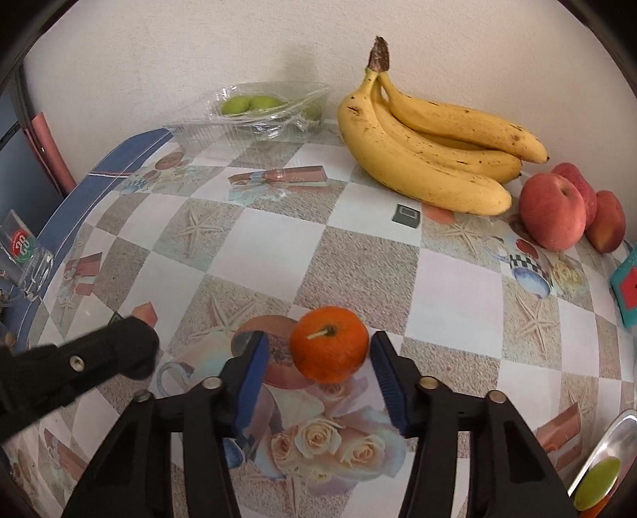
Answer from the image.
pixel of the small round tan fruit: Not in frame.
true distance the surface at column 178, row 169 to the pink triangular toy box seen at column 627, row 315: Not in this picture.
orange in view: Yes.
